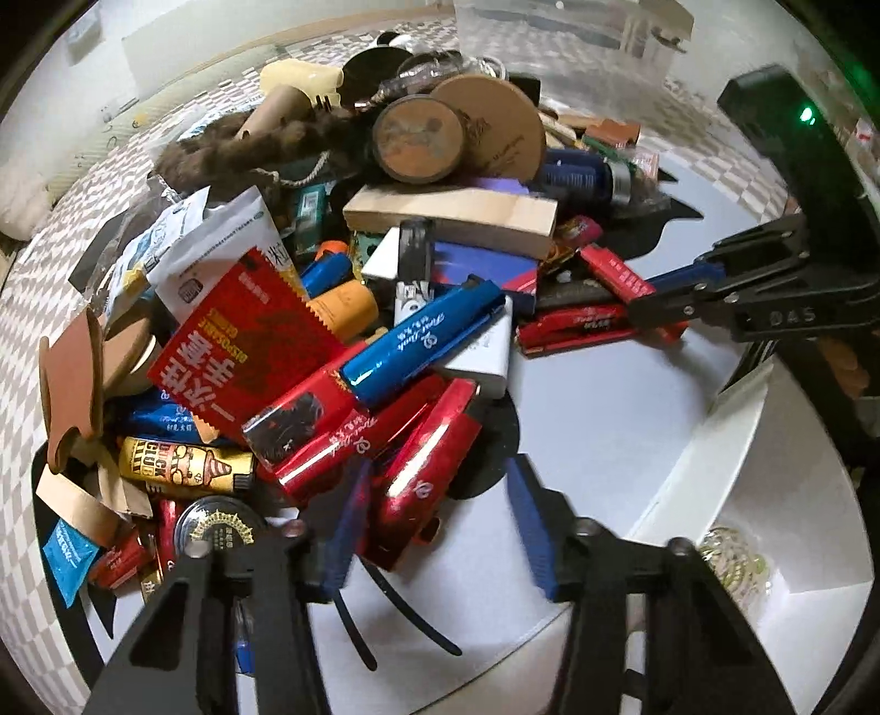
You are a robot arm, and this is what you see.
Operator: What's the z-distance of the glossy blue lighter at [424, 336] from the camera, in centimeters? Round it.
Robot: 13 centimeters.
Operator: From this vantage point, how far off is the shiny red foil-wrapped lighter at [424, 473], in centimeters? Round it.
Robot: 12 centimeters.
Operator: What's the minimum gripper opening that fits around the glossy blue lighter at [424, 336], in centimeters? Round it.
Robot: 2 centimeters.
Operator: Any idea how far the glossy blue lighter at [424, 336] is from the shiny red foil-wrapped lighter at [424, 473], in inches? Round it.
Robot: 2 inches.
